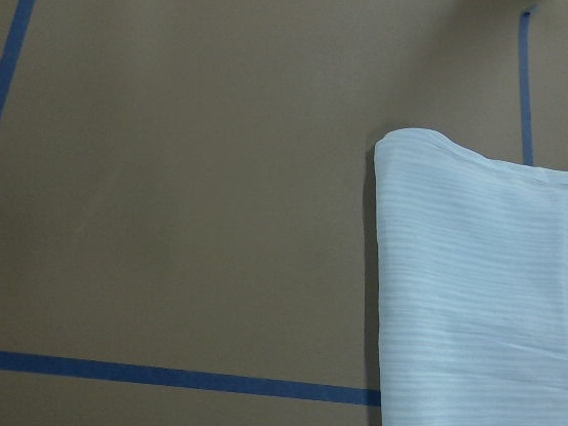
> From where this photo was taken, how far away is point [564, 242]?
38.7 cm
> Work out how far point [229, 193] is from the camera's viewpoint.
32.0 cm
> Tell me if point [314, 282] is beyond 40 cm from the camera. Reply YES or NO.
NO
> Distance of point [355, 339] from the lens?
31.7 cm
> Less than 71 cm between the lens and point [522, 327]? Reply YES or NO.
YES
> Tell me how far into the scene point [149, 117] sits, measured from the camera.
32.1 cm
